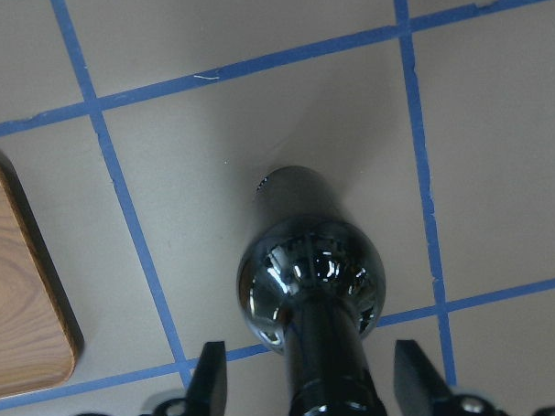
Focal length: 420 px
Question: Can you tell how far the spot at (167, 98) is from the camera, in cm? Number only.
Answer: 32.6

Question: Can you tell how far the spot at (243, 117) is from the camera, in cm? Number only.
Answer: 33.1

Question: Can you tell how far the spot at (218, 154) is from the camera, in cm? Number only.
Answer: 33.8

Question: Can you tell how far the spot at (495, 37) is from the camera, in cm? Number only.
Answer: 31.8

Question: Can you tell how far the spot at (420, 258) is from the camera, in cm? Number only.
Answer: 36.6

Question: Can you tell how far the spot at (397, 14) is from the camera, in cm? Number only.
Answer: 31.3

